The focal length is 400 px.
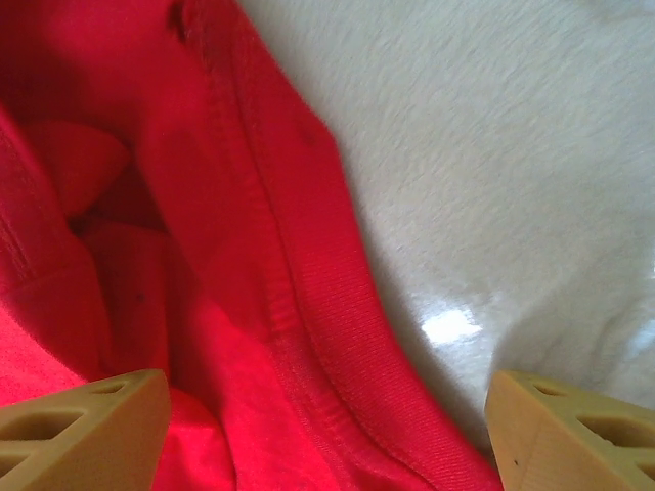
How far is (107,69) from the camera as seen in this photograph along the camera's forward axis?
88mm

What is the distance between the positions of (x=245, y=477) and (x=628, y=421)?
11.1cm

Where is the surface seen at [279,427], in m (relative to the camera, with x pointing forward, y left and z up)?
(0.118, 0.013, -0.054)

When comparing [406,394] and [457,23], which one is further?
[406,394]

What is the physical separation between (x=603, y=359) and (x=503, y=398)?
0.02 meters

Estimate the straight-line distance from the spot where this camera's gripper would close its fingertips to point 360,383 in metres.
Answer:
0.01

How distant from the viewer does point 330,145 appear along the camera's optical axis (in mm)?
89

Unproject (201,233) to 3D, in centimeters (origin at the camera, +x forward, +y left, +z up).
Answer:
(9.8, 3.0, 0.2)

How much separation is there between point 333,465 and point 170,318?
61 millimetres

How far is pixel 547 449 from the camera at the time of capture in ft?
0.23

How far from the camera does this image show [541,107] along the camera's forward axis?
73mm

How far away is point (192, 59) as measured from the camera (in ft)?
0.27

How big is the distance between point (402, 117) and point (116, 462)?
0.09 m

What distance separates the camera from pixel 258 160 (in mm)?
89

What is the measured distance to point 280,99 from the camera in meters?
0.09

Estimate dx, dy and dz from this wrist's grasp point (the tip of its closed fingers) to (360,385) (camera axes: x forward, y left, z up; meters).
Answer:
(0.007, -0.008, -0.002)

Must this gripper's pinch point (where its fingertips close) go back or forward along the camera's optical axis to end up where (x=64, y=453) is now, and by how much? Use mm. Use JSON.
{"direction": "back", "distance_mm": 34}

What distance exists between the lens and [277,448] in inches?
4.80

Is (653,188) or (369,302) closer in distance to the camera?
(653,188)

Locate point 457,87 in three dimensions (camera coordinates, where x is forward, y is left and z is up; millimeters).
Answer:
(76, -25, 30)

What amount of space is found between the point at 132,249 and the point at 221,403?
2.13 inches

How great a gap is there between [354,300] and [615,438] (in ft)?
0.18

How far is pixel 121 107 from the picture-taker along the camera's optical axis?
9.2 cm

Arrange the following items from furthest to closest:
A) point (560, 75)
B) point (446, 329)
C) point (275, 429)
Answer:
point (275, 429) > point (446, 329) > point (560, 75)

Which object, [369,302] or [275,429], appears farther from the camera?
[275,429]

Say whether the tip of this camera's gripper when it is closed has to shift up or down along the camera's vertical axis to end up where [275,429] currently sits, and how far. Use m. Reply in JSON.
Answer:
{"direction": "down", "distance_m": 0.021}

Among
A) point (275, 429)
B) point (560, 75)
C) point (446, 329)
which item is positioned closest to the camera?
point (560, 75)
